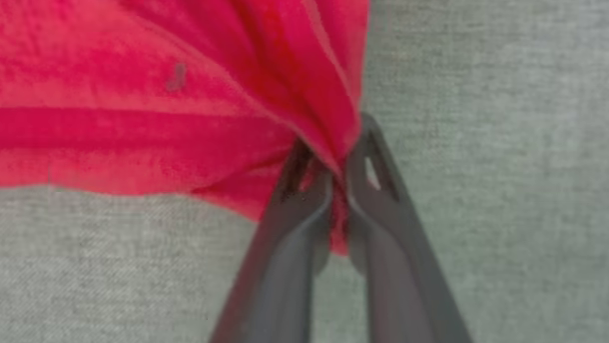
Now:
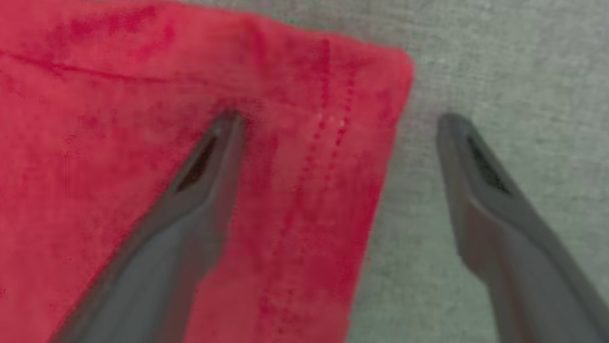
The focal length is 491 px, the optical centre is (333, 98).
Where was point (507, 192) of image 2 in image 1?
on the gripper
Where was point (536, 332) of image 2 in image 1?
on the gripper
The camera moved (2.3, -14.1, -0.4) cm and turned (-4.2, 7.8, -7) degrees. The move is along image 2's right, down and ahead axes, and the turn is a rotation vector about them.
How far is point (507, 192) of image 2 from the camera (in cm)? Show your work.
Match in image 1: it moves with the camera, so can't triangulate
Depth: about 8.4 cm
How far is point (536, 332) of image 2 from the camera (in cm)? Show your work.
Match in image 1: it moves with the camera, so can't triangulate
Depth: about 6.5 cm
